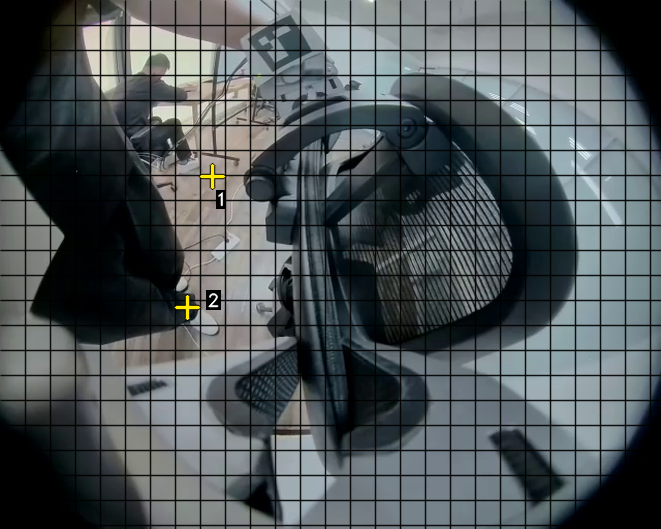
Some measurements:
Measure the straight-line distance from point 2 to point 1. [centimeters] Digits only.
130.4

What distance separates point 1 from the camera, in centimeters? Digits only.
121.6

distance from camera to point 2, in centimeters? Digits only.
65.7

